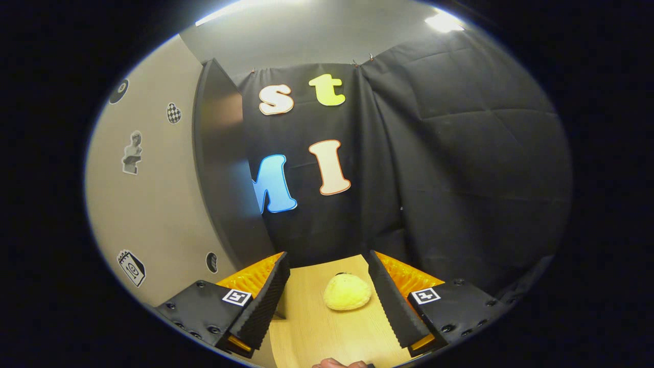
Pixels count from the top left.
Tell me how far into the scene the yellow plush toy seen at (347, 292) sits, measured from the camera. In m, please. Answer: 0.441 meters.
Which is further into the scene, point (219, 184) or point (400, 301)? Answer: Point (219, 184).
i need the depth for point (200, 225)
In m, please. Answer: 0.214 meters.
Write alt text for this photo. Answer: A fisheye view shows a gripper over a wooden surface with a soft yellow object, in front of black fabric with colourful letters.
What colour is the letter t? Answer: The letter t is yellow-green.
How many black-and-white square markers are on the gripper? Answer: Two markers.
